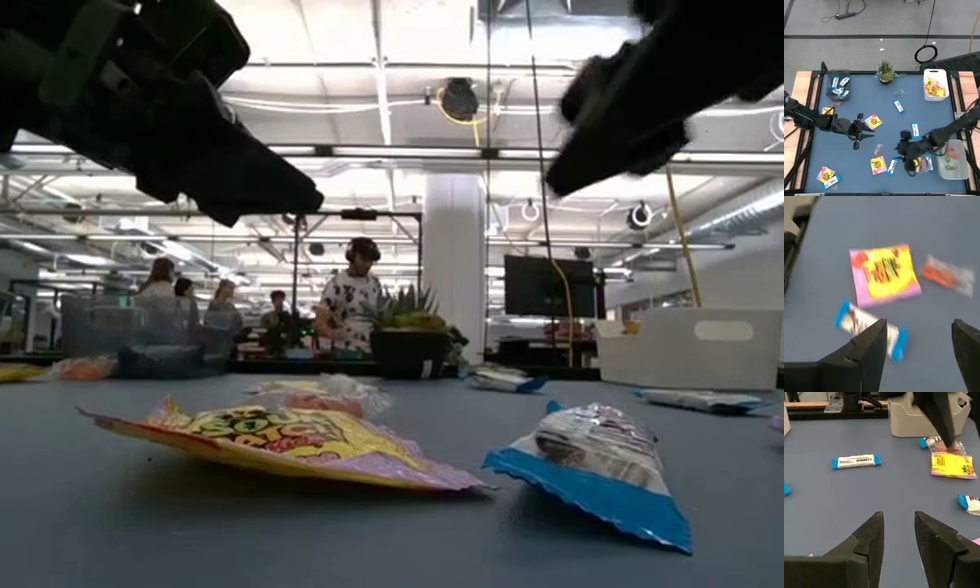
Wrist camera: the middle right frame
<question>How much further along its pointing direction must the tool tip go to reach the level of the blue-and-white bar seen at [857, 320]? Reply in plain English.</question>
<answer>0.082 m.</answer>
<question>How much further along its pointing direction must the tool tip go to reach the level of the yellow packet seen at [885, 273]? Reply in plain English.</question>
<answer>0.127 m.</answer>
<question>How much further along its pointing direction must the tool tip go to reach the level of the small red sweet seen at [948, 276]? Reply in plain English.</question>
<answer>0.128 m.</answer>
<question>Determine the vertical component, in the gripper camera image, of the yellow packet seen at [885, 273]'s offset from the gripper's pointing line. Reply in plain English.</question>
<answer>It's 0.002 m up.</answer>
